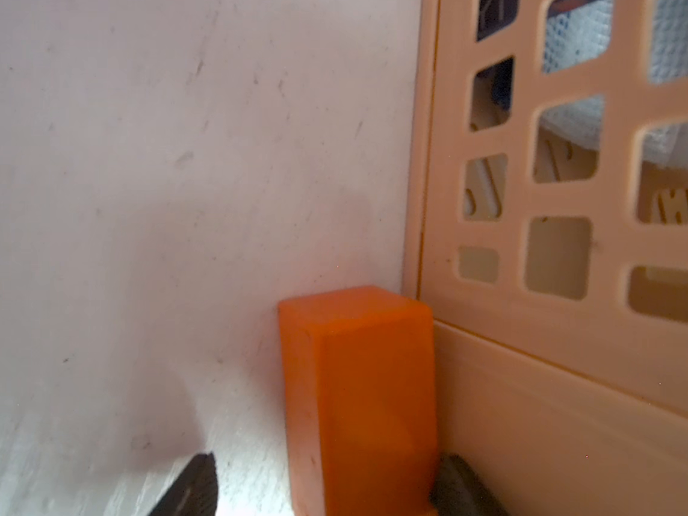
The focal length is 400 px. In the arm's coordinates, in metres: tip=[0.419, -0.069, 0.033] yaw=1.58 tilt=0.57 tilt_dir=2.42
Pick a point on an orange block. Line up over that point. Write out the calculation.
Orange block: at (362, 395)
Spot straight below the gripper: (321, 478)
Offset right in the image ≈ 0.006 m
Offset up in the image ≈ 0.022 m
Image right, in the arm's axes = (cos(yaw), sin(yaw)) = (cos(1.58), sin(1.58)) = (-0.009, 1.000)
Image up, in the arm's axes = (-sin(yaw), cos(yaw)) = (-1.000, -0.009)
Move = offset right × image right + offset up × image up = 0.006 × (-0.009, 1.000) + 0.022 × (-1.000, -0.009) = (-0.022, 0.006) m
Target = tip + move = (0.419, -0.069) + (-0.022, 0.006) = (0.397, -0.063) m
Distance to move = √((-0.022)² + 0.006²) = 0.023 m
Lined up before the move (within 0.02 m)? 0.023 ≥ 0.02, so no
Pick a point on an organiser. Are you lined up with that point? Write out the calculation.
Organiser: at (617, 427)
Spot straight below the gripper: (321, 478)
Offset right in the image ≈ 0.031 m
Offset up in the image ≈ 0.027 m
Image right, in the arm's axes = (cos(yaw), sin(yaw)) = (cos(1.58), sin(1.58)) = (-0.009, 1.000)
Image up, in the arm's axes = (-sin(yaw), cos(yaw)) = (-1.000, -0.009)
Move = offset right × image right + offset up × image up = 0.031 × (-0.009, 1.000) + 0.027 × (-1.000, -0.009) = (-0.027, 0.031) m
Target = tip + move = (0.419, -0.069) + (-0.027, 0.031) = (0.392, -0.038) m
Distance to move = √((-0.027)² + 0.031²) = 0.041 m
Lined up (within 0.02 m)? 0.041 ≥ 0.02, so no
